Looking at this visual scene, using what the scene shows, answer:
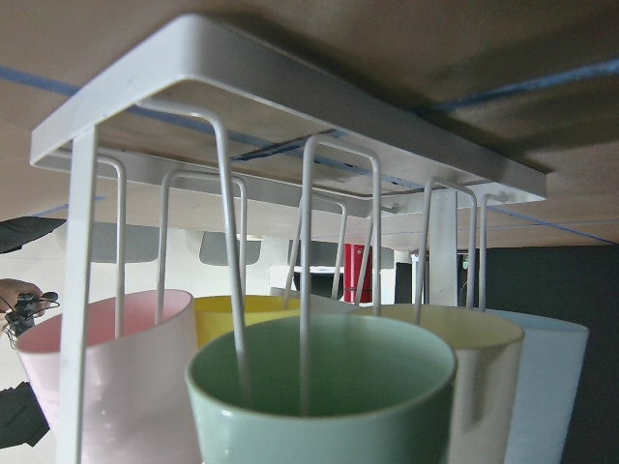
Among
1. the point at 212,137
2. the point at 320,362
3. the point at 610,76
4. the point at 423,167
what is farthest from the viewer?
the point at 423,167

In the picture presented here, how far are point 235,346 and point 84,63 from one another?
9.5cm

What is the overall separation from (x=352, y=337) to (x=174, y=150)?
122 mm

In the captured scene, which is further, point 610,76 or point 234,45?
point 610,76

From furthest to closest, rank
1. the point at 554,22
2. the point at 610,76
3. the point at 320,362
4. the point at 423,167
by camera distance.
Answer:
the point at 423,167 > the point at 320,362 > the point at 610,76 > the point at 554,22

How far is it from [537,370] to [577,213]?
25.5 cm

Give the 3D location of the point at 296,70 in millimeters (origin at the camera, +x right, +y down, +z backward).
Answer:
(-4, -43, -118)

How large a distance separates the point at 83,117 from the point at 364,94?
0.286 ft

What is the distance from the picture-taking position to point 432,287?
0.998 ft

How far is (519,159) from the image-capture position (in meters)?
0.22

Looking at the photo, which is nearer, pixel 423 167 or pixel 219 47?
pixel 219 47

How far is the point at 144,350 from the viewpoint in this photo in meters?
0.18

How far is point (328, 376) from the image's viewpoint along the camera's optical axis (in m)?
0.16

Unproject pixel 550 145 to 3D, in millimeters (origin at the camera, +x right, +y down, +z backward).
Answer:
(105, -39, -195)

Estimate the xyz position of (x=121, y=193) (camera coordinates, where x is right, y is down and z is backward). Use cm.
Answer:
(-8.0, -1.7, -19.1)

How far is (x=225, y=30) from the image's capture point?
10.3 cm

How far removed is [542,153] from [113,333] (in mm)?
228

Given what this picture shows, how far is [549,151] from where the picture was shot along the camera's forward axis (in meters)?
0.20

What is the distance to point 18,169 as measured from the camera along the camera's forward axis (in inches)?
10.30

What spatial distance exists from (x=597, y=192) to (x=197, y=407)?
30.4 cm

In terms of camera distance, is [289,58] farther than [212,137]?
No

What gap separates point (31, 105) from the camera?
15.8 cm

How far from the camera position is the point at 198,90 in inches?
5.60
